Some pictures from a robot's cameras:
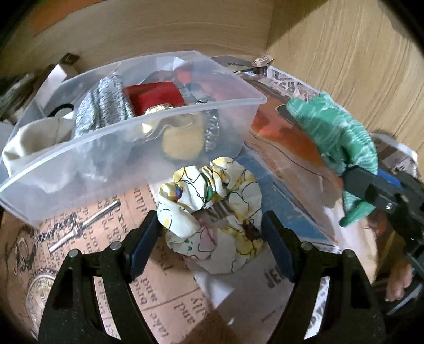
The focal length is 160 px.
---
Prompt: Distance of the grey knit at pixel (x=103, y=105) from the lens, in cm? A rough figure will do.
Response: 10 cm.

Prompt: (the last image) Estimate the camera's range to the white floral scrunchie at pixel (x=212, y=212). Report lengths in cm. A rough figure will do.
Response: 13 cm.

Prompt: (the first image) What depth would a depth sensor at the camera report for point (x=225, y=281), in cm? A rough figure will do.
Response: 9 cm.

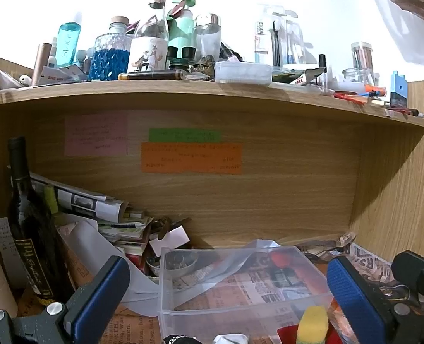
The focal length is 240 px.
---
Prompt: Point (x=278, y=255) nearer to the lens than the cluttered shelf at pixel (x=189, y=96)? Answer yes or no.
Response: No.

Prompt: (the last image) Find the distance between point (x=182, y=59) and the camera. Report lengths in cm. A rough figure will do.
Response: 31 cm.

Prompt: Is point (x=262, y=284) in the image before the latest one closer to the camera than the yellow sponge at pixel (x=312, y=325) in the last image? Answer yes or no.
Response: Yes.

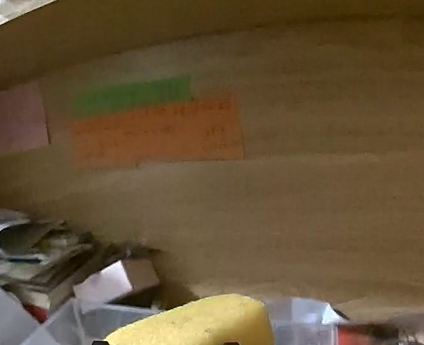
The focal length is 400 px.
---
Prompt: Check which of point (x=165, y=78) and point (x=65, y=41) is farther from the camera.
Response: Point (x=165, y=78).

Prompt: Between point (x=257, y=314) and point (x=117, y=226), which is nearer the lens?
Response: Point (x=257, y=314).

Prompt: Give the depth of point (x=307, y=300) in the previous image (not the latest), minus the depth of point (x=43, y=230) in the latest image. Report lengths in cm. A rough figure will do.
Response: -18 cm.

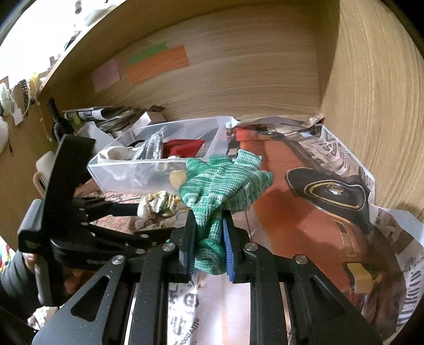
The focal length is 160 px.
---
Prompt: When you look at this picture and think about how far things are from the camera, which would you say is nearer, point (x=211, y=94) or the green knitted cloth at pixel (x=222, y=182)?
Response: The green knitted cloth at pixel (x=222, y=182).

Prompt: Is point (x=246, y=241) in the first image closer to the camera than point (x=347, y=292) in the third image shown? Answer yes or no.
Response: Yes.

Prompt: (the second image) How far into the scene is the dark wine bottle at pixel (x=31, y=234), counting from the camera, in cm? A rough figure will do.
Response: 24 cm.

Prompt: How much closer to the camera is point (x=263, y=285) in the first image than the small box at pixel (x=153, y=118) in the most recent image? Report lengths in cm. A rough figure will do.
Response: 31 cm.

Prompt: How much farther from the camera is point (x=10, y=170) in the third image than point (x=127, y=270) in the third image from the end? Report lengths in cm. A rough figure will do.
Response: 39 cm.

